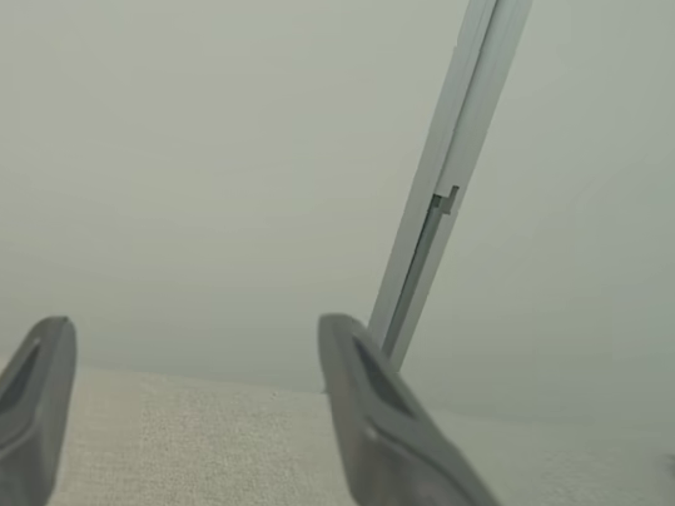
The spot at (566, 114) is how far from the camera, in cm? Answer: Close to 77.6 centimeters.
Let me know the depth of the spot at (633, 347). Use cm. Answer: The spot at (633, 347) sits about 91.4 centimeters away.
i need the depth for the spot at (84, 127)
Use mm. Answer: Estimated at 601 millimeters.
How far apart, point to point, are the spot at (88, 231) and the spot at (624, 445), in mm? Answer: My estimate is 532 millimeters.
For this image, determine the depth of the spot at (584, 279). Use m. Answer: It's about 0.860 meters away.
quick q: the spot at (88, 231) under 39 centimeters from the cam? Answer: No.
